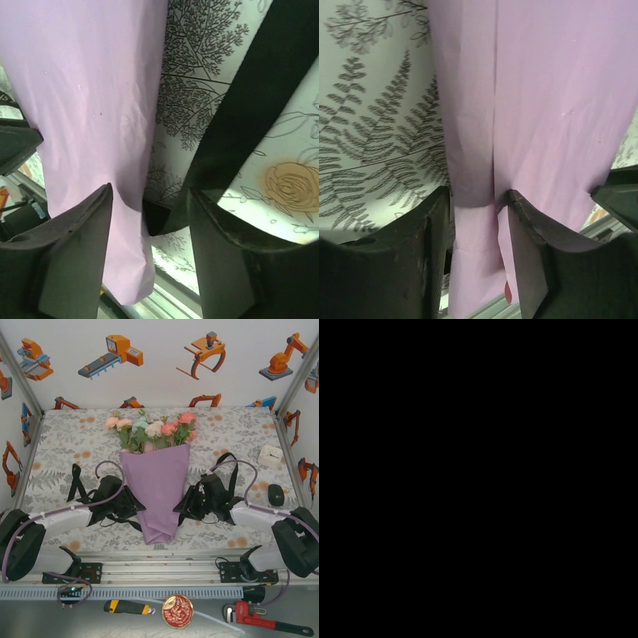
Prompt: how much to nudge the hand left or right for the black ribbon at x=250, y=99
Round it. Tell me briefly.
Response: Approximately 0.05 m to the right.

